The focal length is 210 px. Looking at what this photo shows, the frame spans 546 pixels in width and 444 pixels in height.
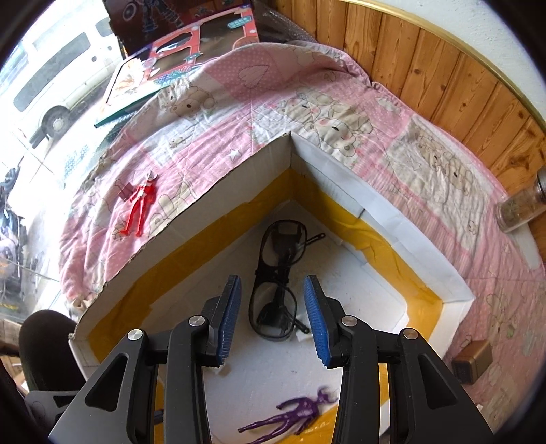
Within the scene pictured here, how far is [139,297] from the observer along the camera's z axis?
0.172 m

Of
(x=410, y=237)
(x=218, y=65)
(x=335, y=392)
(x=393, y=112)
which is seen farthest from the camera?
(x=393, y=112)

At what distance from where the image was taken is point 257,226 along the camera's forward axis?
26.1 cm

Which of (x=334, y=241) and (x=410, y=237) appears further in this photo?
(x=334, y=241)

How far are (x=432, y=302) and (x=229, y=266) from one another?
23.6 centimetres

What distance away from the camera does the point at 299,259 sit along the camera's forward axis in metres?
0.243

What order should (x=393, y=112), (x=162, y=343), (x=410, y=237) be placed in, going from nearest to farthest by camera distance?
(x=162, y=343), (x=410, y=237), (x=393, y=112)

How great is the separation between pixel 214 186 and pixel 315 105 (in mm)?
326

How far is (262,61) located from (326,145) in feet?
0.774

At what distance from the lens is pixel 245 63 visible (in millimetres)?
332

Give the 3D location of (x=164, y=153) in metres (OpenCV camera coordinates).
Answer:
(-0.200, -0.138, 0.347)

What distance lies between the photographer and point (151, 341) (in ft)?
0.212

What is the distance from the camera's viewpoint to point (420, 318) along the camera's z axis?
0.538 feet

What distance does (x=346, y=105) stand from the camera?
36.0cm

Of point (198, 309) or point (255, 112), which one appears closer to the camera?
point (198, 309)

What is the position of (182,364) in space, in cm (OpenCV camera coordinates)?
(-2.9, 4.5, 5.3)

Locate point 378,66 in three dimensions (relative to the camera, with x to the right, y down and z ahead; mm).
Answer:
(259, -381, 344)

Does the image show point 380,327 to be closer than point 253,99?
Yes

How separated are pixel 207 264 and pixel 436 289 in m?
0.244

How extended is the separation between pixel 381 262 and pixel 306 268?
0.089m

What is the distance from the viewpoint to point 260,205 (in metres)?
0.231

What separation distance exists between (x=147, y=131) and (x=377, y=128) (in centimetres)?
47.7

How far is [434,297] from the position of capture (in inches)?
5.83
